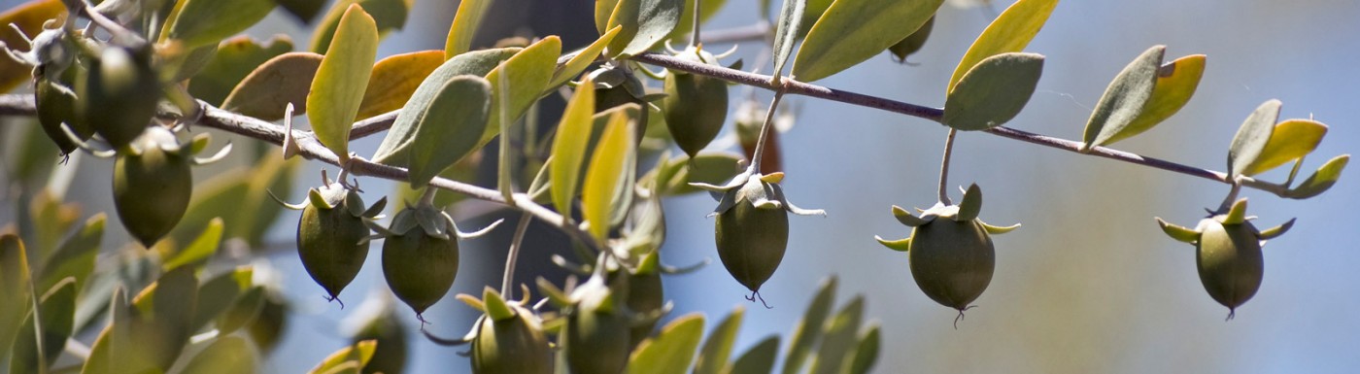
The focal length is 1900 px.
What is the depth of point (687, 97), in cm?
39.2
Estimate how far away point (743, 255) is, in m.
0.37
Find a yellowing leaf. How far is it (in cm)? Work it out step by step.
Pixel: (571, 147)
Endpoints: (558, 213), (588, 78)
Apparent size = √((588 - 558)² + (213 - 78)²) = 138 px
True size ≈ 2.4 cm
Depth = focal length · true size / apparent size = 1900 · 2.4 / 138 = 33.0 cm
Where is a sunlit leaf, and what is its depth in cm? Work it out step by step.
Pixel: (605, 174)
Endpoints: (591, 233), (621, 112)
Apparent size = √((621 - 591)² + (233 - 112)²) = 125 px
True size ≈ 2.1 cm
Depth = focal length · true size / apparent size = 1900 · 2.1 / 125 = 31.9 cm
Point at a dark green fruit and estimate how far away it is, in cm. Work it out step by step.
Pixel: (152, 187)
Endpoints: (146, 245), (158, 126)
Apparent size = √((158 - 146)² + (245 - 126)²) = 120 px
True size ≈ 2.3 cm
Depth = focal length · true size / apparent size = 1900 · 2.3 / 120 = 36.4 cm
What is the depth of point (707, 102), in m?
0.39
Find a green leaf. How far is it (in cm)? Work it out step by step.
Pixel: (427, 94)
Endpoints: (373, 159), (517, 48)
Apparent size = √((517 - 373)² + (159 - 48)²) = 182 px
True size ≈ 3.4 cm
Depth = focal length · true size / apparent size = 1900 · 3.4 / 182 = 35.5 cm
